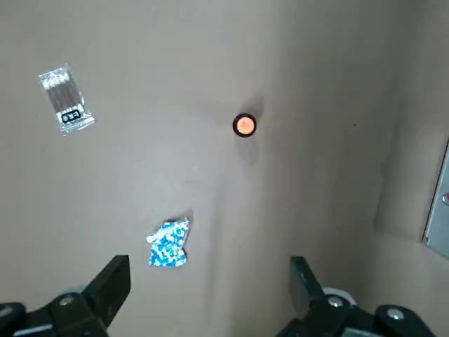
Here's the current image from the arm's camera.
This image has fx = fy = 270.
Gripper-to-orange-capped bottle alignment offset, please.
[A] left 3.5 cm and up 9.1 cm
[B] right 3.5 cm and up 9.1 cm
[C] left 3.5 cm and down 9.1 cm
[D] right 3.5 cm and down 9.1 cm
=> B
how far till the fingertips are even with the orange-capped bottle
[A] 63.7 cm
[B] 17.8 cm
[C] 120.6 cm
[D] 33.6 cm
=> D
